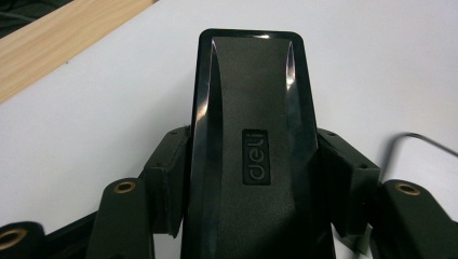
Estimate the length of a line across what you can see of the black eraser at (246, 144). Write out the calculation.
Physical size ≈ 4.4 cm
Endpoints: (192, 144), (317, 144)
Apparent size = 317 - 192 = 125 px
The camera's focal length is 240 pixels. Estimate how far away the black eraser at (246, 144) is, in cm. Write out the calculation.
Distance from the camera = focal length * physical size / apparent size = 240 * 4.4 / 125 = 8.4 cm
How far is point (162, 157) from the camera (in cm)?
7.2
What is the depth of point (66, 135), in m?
0.17
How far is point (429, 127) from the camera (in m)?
0.20
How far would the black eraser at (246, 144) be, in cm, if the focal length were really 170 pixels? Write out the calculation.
Distance from the camera = focal length * physical size / apparent size = 170 * 4.4 / 125 = 6.0 cm
